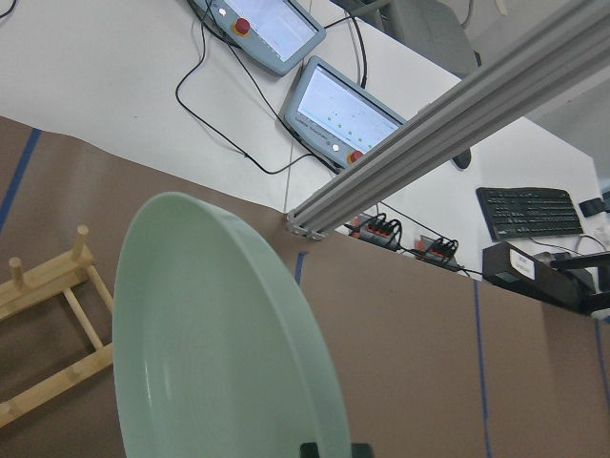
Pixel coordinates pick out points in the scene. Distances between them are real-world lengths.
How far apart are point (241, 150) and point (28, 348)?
1.612 feet

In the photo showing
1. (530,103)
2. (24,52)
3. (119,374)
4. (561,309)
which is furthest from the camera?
(561,309)

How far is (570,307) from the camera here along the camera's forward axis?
3.659 feet

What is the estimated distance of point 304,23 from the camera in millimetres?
1009

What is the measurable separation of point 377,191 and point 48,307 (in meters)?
0.419

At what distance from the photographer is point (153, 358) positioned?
263 mm

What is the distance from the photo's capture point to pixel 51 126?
0.686 metres

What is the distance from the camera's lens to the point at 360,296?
2.430ft

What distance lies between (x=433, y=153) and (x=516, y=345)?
0.596 metres

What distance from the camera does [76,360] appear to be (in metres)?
0.511

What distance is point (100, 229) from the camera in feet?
1.875

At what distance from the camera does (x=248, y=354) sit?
22.9 centimetres

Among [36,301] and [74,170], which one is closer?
[36,301]

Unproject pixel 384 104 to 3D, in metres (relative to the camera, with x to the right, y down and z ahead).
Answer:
(0.189, -0.300, 1.052)

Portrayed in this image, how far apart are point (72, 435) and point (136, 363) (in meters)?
0.308

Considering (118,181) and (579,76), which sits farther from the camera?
(118,181)

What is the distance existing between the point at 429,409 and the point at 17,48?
2.906 feet

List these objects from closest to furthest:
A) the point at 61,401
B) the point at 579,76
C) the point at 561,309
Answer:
the point at 579,76, the point at 61,401, the point at 561,309

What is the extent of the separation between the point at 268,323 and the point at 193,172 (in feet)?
1.997

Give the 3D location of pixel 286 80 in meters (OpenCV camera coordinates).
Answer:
(-0.040, -0.326, 0.962)

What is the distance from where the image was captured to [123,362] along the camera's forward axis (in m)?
0.264

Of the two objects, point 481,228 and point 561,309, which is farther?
point 481,228

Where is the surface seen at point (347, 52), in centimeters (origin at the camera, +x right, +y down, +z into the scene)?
(10.5, -44.0, 109.5)
